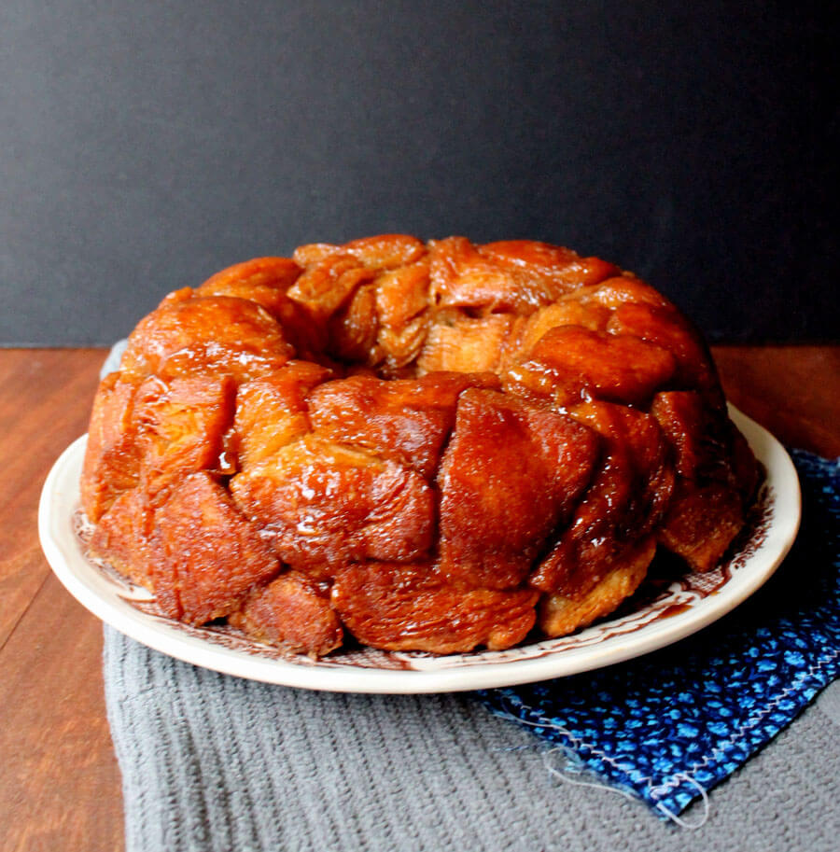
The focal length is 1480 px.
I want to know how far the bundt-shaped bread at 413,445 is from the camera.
Around 0.531 m
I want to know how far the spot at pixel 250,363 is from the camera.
Around 0.575 m
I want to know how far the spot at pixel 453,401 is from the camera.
Around 0.544 m
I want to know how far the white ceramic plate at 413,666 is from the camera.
Around 0.522 m
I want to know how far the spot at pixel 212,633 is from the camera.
Around 0.544 m
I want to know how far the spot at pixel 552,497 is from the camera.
Around 0.530 m
